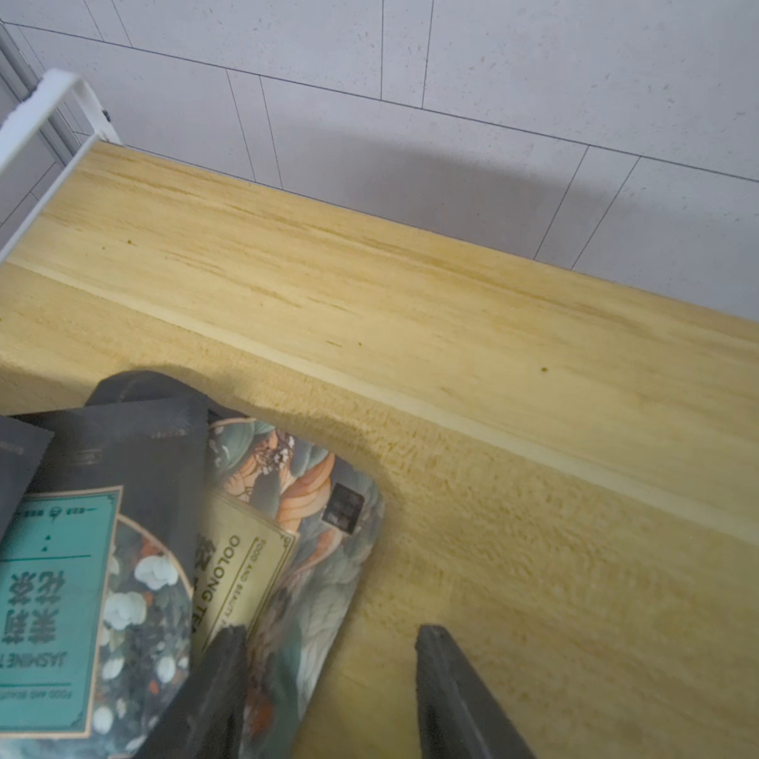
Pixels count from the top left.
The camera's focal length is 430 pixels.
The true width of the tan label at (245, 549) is 0.019 m.
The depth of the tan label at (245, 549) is 0.104 m.
